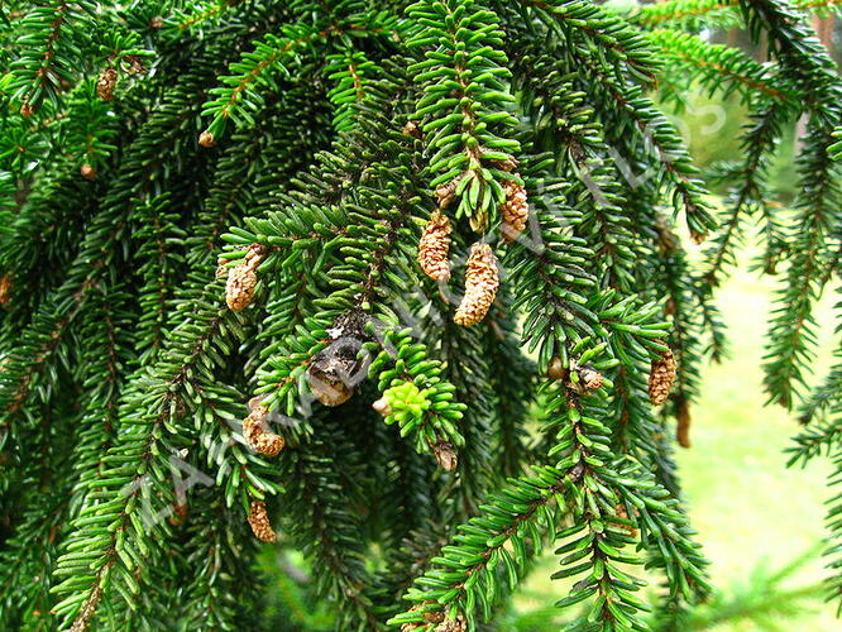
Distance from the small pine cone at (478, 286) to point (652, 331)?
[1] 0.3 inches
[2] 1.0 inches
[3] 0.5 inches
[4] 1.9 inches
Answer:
4
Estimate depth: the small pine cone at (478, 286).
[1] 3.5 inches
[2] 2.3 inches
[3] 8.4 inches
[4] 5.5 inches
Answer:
3
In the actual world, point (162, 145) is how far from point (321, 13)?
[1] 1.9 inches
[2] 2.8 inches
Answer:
2
